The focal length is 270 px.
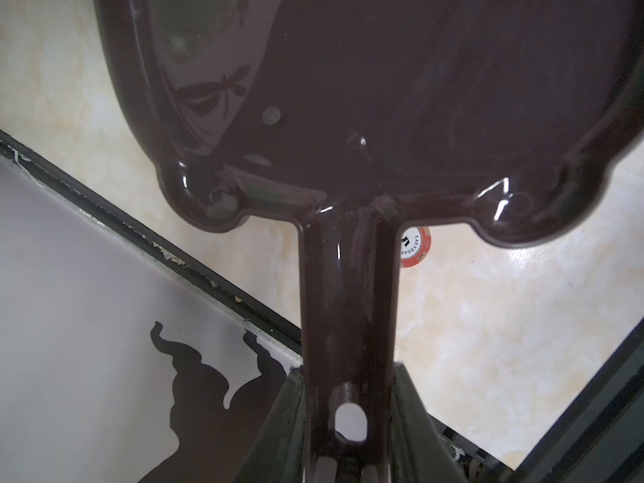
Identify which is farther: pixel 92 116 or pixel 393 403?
pixel 92 116

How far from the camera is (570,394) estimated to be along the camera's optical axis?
180mm

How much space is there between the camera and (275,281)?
9.42 inches

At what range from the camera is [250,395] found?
0.254 m

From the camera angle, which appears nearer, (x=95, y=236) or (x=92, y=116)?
(x=92, y=116)

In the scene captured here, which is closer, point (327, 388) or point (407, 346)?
point (327, 388)

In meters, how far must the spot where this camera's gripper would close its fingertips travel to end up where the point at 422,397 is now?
0.157

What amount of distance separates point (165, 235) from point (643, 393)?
1.264 feet

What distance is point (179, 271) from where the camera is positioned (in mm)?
327

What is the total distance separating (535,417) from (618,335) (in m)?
0.078

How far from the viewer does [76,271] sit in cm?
29.1

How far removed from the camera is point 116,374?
22.8 cm

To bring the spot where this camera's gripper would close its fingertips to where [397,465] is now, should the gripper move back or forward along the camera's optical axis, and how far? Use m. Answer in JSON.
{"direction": "back", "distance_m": 0.030}

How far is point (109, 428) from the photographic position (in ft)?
0.647

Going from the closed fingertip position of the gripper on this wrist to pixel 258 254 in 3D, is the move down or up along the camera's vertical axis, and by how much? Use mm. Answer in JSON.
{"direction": "up", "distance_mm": 38}

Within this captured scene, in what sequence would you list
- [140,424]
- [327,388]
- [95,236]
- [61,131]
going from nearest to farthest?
[327,388]
[140,424]
[61,131]
[95,236]

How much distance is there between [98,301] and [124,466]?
147mm

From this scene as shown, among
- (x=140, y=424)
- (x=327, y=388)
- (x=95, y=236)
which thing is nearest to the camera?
(x=327, y=388)

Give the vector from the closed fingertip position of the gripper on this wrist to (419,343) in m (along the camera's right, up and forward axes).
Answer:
(0.070, -0.027, 0.113)

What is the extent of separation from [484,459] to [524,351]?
0.352 feet

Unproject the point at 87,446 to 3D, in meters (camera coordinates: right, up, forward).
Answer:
(-0.145, -0.119, 0.186)

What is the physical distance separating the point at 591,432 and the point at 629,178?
0.534ft

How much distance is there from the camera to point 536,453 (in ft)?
0.635

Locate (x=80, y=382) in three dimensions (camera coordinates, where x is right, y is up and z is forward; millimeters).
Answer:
(-173, -95, 213)

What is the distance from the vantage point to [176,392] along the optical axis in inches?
9.21

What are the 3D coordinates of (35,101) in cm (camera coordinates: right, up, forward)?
(-28.8, 13.3, 29.2)
